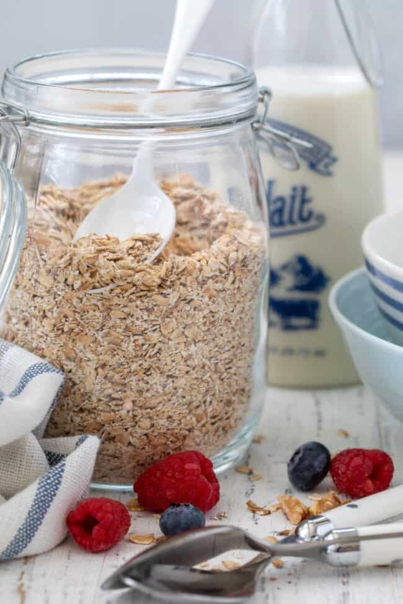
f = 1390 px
[INFO] the blueberry located at <309, 466> breadth: 17 mm
[INFO] larger camera distance the red raspberry located at <178, 482> or the metal jar clasp located at <277, 135>: the metal jar clasp
[INFO] the blueberry located at <309, 466> observed depth: 457 mm
[INFO] length estimate for the red raspberry located at <178, 482>: 26 mm
